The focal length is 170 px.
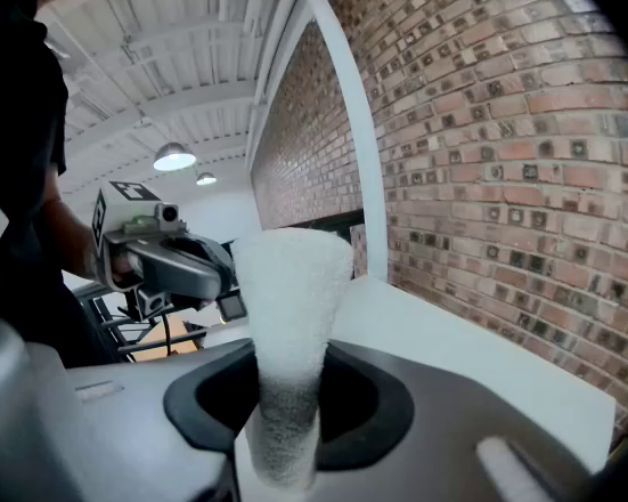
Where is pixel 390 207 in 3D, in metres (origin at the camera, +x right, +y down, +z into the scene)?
(0.379, -0.217, 0.815)

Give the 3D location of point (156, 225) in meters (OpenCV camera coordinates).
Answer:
(-0.153, -0.027, 0.129)

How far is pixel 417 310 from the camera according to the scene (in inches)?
16.42

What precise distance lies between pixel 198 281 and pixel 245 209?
4.571 meters

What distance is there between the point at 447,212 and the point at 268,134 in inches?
109.47

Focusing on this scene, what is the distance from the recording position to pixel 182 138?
2438 mm

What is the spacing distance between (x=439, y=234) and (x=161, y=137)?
13.290 feet

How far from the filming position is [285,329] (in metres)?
0.077

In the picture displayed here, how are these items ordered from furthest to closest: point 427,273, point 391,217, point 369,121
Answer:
point 391,217 → point 427,273 → point 369,121

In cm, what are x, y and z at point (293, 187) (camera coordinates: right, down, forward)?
(-23.8, -76.5, 199.7)

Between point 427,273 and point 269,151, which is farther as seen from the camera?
point 269,151

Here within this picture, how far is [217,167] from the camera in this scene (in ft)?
12.130

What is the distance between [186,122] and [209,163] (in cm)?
163.8

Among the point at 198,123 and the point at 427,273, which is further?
the point at 198,123

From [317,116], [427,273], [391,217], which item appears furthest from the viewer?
[317,116]

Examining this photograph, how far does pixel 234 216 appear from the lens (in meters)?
4.145

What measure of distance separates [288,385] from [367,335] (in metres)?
0.351

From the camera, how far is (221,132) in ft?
9.104

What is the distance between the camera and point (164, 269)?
94mm

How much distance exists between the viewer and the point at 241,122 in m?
2.654

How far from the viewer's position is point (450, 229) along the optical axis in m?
0.566

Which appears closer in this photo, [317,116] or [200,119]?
[317,116]

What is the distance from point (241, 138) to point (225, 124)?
626mm
